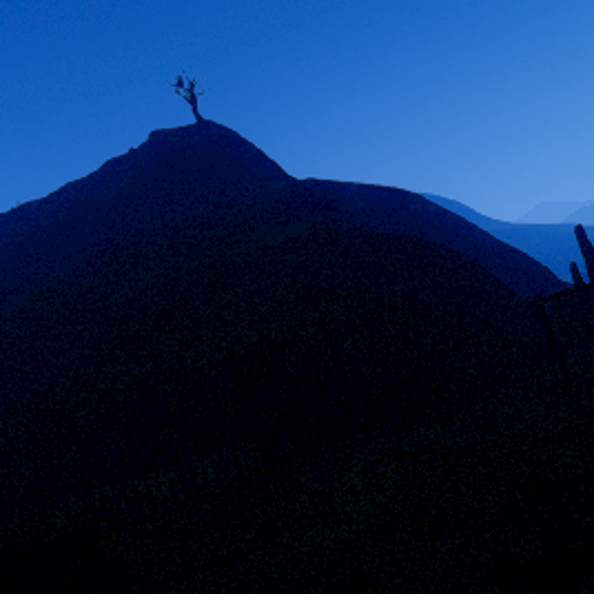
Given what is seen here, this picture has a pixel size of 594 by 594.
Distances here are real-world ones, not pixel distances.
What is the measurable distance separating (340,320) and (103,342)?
9.48m

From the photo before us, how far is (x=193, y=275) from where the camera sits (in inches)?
1004

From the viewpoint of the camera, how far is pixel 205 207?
40475 mm

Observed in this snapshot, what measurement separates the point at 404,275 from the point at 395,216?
19.4 meters

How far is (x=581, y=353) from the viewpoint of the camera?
2191 centimetres

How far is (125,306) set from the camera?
26112 mm

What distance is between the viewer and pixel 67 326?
26.1 metres

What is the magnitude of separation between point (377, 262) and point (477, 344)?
491cm

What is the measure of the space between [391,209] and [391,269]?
19.4 m

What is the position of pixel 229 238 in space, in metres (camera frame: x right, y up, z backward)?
(-2.96, 2.58, -30.67)

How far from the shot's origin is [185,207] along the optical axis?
135ft

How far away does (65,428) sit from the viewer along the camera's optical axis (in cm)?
1919

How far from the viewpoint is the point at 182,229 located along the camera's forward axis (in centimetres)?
3430

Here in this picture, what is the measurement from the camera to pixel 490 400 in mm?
18357

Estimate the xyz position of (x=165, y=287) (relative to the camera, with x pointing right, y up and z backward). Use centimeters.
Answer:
(-482, 39, -2566)

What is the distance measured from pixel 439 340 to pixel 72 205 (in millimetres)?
32796

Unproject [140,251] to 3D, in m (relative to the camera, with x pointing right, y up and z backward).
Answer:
(-7.55, 2.22, -33.88)
